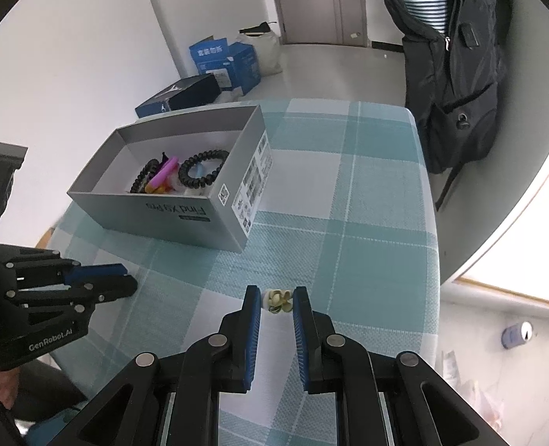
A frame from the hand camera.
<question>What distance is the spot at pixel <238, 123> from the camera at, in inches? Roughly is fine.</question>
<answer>around 7 in</answer>
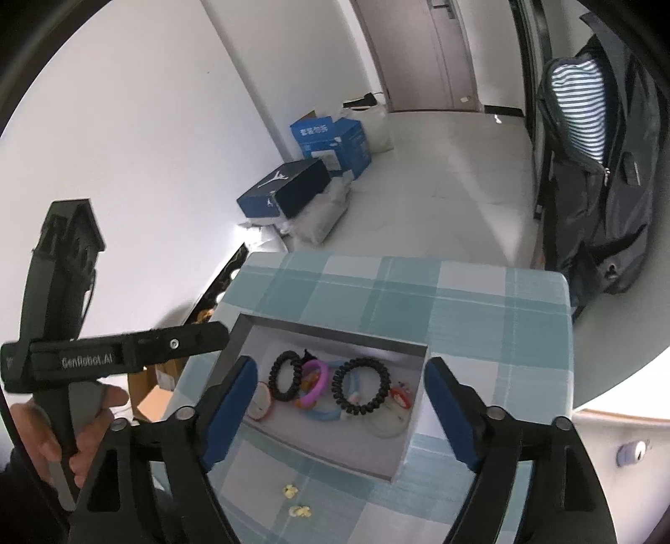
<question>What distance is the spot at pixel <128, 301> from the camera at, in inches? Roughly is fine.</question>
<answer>around 28 in</answer>
